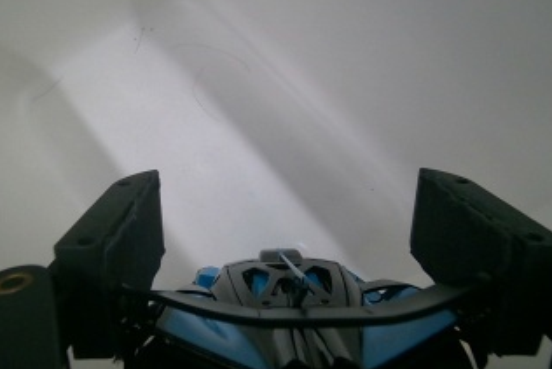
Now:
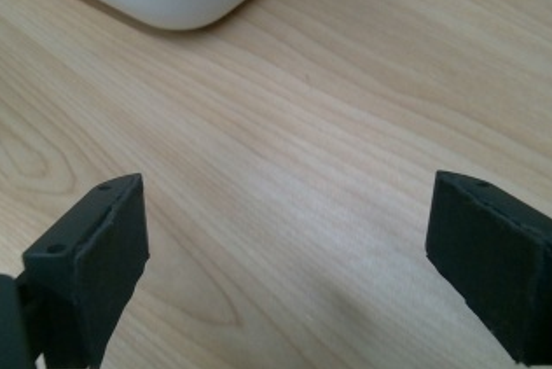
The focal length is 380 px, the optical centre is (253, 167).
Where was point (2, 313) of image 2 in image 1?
on the gripper
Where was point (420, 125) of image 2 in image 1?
out of view
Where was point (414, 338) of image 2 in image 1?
out of view
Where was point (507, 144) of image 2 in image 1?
out of view
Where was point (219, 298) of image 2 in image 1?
out of view
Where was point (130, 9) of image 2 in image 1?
out of view
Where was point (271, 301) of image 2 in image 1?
out of view
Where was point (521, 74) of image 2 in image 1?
out of view
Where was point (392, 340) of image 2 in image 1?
out of view
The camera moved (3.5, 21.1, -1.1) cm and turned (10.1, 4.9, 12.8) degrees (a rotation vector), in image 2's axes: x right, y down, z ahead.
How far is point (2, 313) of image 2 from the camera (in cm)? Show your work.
Match in image 1: it moves with the camera, so can't triangulate
Estimated depth ≈ 5.4 cm
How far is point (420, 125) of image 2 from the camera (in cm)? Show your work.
Match in image 1: out of view, so can't triangulate
Estimated depth ≈ 16.2 cm
